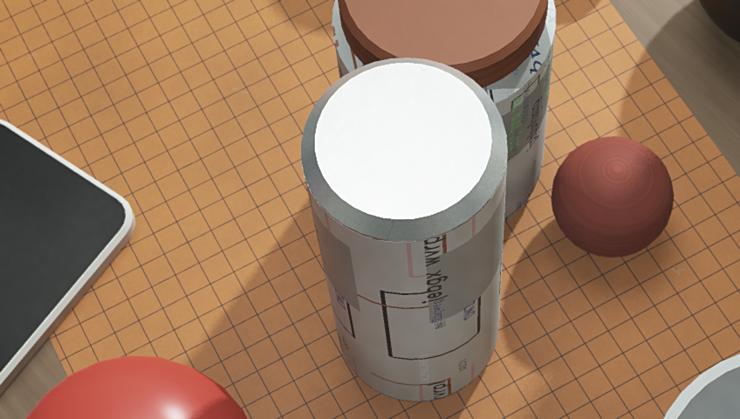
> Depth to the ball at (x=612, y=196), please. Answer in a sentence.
It's about 490 millimetres away.
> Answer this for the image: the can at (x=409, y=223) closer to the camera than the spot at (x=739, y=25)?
Yes
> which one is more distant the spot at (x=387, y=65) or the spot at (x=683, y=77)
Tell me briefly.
Farther: the spot at (x=683, y=77)
